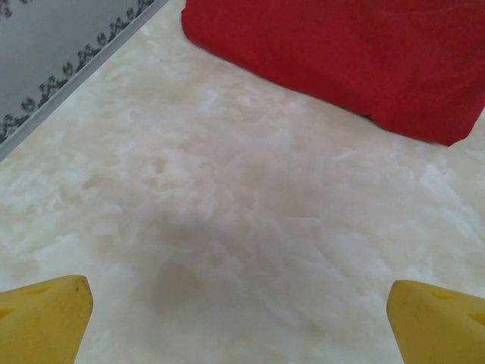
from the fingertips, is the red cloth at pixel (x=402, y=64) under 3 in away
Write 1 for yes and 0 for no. 0
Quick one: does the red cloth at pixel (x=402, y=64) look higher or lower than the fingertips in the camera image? higher
